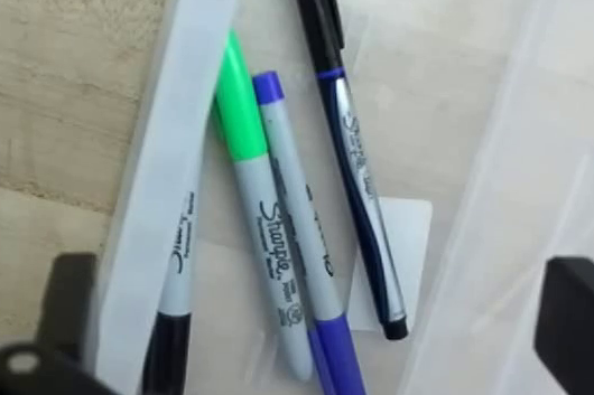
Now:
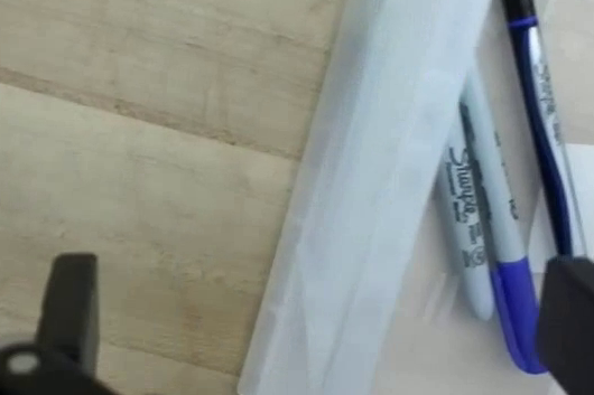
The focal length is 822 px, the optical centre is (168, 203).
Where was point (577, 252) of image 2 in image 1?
[395, 307]
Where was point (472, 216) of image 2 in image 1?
[286, 273]
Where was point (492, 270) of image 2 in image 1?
[310, 328]
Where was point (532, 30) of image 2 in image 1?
[340, 82]
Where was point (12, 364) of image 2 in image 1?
on the gripper
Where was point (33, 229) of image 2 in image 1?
out of view
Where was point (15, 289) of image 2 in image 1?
out of view
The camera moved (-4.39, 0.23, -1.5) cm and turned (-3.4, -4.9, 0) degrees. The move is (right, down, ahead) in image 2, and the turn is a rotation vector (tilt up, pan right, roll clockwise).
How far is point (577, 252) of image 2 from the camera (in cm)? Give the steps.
Match in image 1: (395, 307)
Lens distortion: small
With the camera's turn undone = (395, 307) rotated by (3.4, 4.9, 0) degrees = (471, 260)
Disparity in x = 471 - 577 = -106 px
Pixels from centre = 471 - 168 = 303 px
Depth = (focal length * move right - pixels from centre * move ahead) / disparity = (822 * (-4.39) - 303 * (-1.5)) / (-106) = (-3608.58 - (-454.5)) / (-106) = -3154.08 / (-106) = 29.8 cm
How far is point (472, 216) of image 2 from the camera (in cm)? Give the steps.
Match in image 1: (286, 273)
Lens distortion: small
With the camera's turn undone = (286, 273) rotated by (3.4, 4.9, 0) degrees = (358, 225)
Disparity in x = 358 - 472 = -114 px
Pixels from centre = 358 - 168 = 190 px
Depth = (focal length * move right - pixels from centre * move ahead) / disparity = (822 * (-4.39) - 190 * (-1.5)) / (-114) = (-3608.58 - (-285)) / (-114) = -3323.58 / (-114) = 29.2 cm
